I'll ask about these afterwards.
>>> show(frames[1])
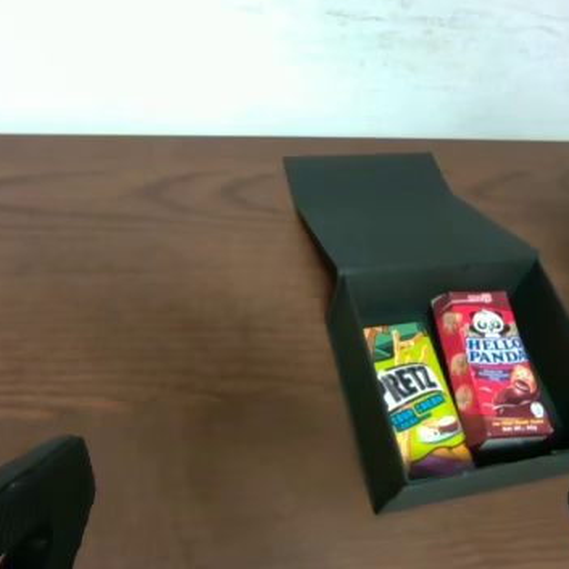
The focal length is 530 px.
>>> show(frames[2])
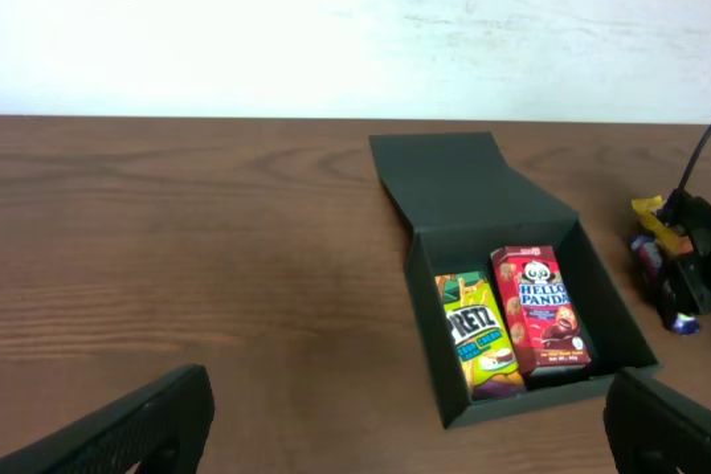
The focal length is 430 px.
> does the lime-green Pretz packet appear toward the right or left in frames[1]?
right
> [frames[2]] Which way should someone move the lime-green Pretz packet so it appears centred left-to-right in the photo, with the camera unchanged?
left
